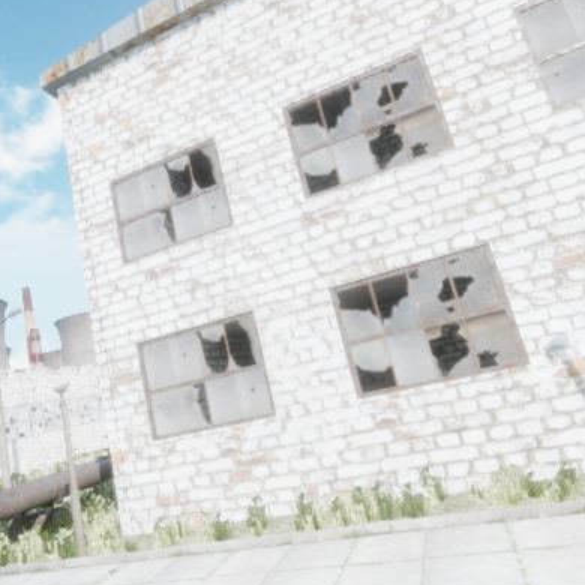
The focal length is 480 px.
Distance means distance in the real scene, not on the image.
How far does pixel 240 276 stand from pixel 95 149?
519cm

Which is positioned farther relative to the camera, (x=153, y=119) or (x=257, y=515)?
(x=153, y=119)

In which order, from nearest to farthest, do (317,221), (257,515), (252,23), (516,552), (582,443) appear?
(516,552), (582,443), (257,515), (317,221), (252,23)

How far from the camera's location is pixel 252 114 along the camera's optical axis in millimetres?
10215

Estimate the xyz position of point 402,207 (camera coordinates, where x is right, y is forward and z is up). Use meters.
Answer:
(2.00, 9.10, 1.59)

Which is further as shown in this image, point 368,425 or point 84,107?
point 84,107

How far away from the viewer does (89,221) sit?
11.2 meters

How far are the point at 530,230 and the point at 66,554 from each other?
10.3m

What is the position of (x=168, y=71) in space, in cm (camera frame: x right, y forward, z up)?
(-296, 1099, 524)

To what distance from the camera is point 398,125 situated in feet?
61.7

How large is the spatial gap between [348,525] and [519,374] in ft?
12.2

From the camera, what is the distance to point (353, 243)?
9294 millimetres

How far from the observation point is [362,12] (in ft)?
31.9

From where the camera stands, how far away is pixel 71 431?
130 ft

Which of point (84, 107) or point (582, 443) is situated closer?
point (582, 443)

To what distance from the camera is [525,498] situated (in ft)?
24.3

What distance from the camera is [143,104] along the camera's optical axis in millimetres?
11102

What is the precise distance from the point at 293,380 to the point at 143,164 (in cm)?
607

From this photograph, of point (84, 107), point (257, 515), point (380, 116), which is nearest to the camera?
point (257, 515)

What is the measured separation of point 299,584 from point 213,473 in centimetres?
404

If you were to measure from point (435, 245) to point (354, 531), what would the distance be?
4.94 metres

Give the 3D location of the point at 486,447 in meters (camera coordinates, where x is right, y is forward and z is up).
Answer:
(3.15, 8.30, -2.55)

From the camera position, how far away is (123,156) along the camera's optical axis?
11.1 m
